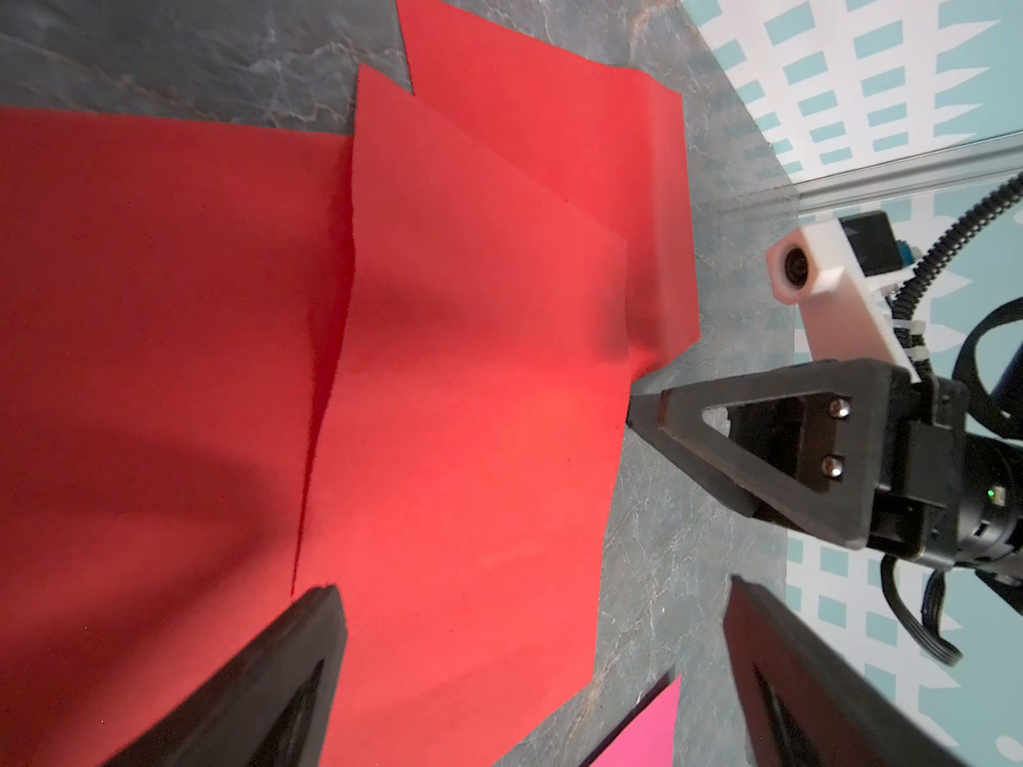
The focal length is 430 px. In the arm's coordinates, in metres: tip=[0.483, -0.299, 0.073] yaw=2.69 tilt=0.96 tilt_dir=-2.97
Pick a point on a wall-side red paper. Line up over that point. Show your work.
Wall-side red paper: at (132, 254)
Spot straight below the gripper: (396, 554)
Gap right in the picture ≈ -0.060 m
Gap up in the picture ≈ 0.072 m
Picture right, in the arm's axes = (cos(yaw), sin(yaw)) = (cos(2.69), sin(2.69)) = (-0.900, 0.436)
Picture up, in the arm's axes = (-sin(yaw), cos(yaw)) = (-0.436, -0.900)
Move = gap right * picture right + gap up * picture up = -0.060 * (-0.900, 0.436) + 0.072 * (-0.436, -0.900) = (0.023, -0.091) m
Goal = tip + move = (0.483, -0.299) + (0.023, -0.091) = (0.506, -0.390) m
Distance to move = sqrt(0.023^2 + (-0.091)^2) = 0.094 m
Already lined up (within 0.02 m)? 0.094 >= 0.02, so no
